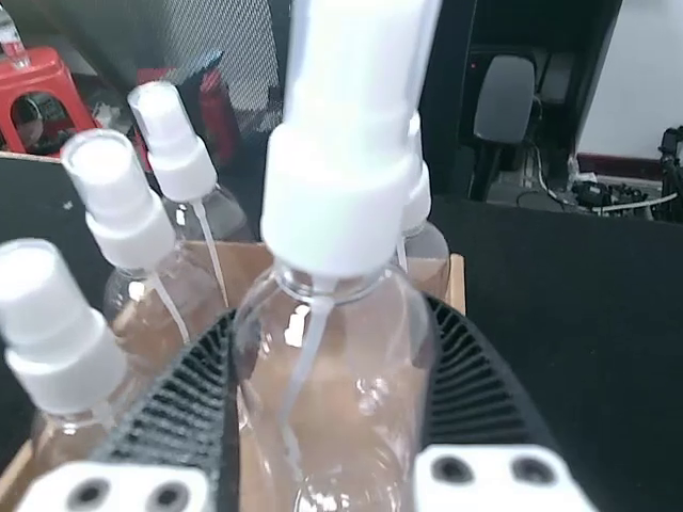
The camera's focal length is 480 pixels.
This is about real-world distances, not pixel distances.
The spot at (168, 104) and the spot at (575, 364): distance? Roughly 227 mm.
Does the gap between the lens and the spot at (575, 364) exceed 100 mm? Yes.
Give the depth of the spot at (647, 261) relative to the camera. Roughly 301 mm.
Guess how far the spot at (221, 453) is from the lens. Roughly 85 mm.
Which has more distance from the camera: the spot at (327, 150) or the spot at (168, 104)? The spot at (168, 104).
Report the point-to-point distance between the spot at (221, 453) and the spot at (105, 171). Roughly 92 mm.
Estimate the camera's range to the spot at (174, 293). Roughly 177 mm.
